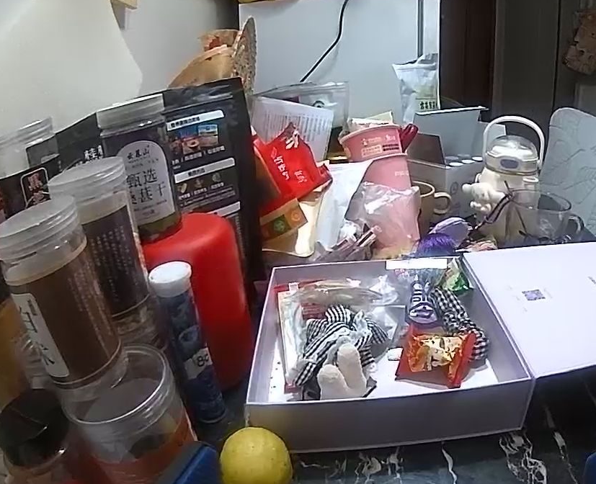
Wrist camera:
Operator: Between the yellow lemon and the surface at [511, 377], which is at greater depth? Reply in plain English.
Robot: the surface at [511, 377]
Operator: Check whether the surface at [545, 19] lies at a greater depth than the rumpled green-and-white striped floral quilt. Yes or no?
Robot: I don't see any rumpled green-and-white striped floral quilt in this image.
Operator: Tell me the distance from the viewpoint to the red canister. Reply in plain English.
Robot: Approximately 0.37 m.
Operator: Is a small kettle in the frame? Yes or no?
Robot: yes
Operator: Find a pink cup. Give the pixel, then the depth in metres.
Robot: [383, 162], 0.58 m
